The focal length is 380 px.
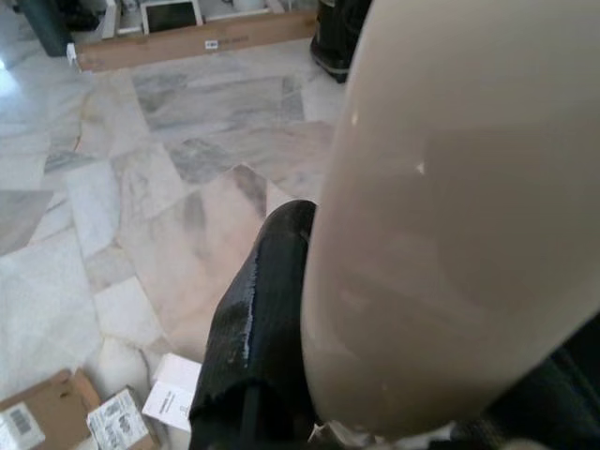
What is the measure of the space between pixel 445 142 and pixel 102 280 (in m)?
0.97

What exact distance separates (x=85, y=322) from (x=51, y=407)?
173mm

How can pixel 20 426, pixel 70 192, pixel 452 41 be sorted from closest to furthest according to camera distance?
pixel 452 41, pixel 20 426, pixel 70 192

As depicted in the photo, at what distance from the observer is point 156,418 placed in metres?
0.66

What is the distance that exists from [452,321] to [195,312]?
821 mm

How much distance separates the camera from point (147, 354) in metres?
0.77

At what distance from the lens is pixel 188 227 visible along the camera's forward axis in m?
0.96

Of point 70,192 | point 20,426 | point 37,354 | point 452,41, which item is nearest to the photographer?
point 452,41

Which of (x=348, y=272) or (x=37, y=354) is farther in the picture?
(x=37, y=354)

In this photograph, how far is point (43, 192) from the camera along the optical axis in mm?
1052

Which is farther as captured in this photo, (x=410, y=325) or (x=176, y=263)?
(x=176, y=263)

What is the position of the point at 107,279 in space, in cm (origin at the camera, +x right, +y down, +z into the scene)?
(-44.9, 13.8, 87.6)

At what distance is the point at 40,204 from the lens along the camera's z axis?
40.34 inches

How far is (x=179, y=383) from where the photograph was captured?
687mm

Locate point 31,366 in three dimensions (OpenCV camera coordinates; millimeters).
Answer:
(-544, 294, 763)

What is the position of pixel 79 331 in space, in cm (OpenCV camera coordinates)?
(-47.2, 23.6, 80.3)

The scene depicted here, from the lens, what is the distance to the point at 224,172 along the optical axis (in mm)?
1075

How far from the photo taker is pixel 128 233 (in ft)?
3.13

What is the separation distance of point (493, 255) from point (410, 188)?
0.049ft

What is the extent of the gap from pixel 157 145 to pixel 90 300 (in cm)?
51.4

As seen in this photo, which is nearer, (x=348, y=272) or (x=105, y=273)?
(x=348, y=272)

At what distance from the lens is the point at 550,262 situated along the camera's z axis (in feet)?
0.17

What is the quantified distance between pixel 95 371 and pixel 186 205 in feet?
1.43
